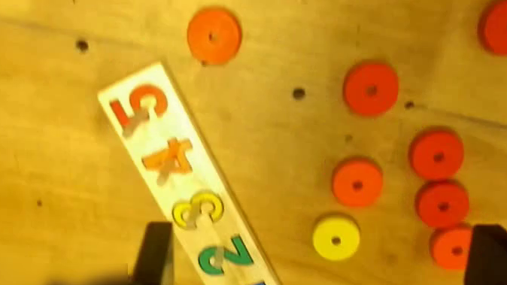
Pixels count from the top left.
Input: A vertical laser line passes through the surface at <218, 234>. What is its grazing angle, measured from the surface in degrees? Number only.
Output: 89
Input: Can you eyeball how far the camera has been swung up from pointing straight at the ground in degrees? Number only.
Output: 20
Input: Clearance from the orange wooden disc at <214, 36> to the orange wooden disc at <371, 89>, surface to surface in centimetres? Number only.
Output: 7.6
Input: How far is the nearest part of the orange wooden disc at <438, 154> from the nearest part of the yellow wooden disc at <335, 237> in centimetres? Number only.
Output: 6.0
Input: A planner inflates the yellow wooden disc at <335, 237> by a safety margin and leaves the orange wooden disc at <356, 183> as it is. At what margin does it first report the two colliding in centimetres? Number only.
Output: 1.2
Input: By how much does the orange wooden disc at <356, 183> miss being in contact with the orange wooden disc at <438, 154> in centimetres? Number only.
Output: 2.1
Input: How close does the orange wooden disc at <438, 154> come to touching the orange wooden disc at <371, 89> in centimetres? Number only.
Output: 3.2
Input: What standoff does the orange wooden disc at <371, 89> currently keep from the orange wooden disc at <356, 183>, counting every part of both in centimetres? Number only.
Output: 3.6
